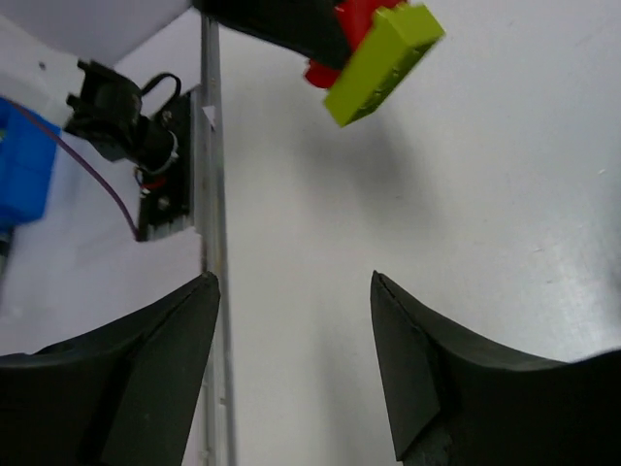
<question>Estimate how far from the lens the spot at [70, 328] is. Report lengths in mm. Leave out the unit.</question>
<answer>545</answer>
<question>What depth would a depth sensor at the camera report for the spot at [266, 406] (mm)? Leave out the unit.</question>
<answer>353</answer>
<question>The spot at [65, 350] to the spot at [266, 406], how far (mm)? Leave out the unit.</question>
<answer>311</answer>
